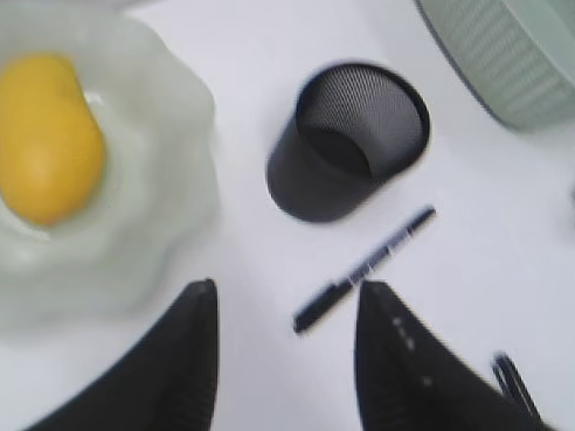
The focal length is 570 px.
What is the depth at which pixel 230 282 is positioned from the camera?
384 millimetres

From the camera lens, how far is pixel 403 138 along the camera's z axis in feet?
1.172

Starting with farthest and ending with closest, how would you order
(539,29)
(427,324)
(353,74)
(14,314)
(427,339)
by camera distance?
(539,29), (427,324), (353,74), (14,314), (427,339)

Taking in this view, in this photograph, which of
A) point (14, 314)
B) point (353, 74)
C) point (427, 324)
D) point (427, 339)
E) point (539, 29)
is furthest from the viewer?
point (539, 29)

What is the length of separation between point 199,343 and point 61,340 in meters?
0.286

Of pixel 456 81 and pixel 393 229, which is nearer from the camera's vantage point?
pixel 393 229

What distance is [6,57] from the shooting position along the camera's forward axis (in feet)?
1.208

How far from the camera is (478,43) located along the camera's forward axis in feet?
1.416

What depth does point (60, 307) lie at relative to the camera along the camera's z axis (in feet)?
1.082

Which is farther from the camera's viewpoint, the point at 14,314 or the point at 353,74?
the point at 353,74

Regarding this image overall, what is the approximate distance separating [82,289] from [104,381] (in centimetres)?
27.6

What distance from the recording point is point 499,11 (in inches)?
15.76

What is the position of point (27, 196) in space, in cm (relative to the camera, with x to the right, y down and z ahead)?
(-15.1, -1.1, 33.3)

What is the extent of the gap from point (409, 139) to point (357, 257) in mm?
100

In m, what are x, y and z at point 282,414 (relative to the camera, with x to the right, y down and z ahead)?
(-0.003, 0.121, 0.366)

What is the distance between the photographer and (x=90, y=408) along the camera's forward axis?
0.075 m

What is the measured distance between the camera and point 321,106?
0.385 m

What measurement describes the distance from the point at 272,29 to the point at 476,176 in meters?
0.201

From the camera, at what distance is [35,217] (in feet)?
1.122

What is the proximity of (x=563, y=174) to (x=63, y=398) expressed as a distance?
1.316 ft

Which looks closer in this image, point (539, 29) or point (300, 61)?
point (300, 61)

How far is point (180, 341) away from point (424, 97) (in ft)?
1.362

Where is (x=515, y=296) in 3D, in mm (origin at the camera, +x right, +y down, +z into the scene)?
(164, 57, 427)
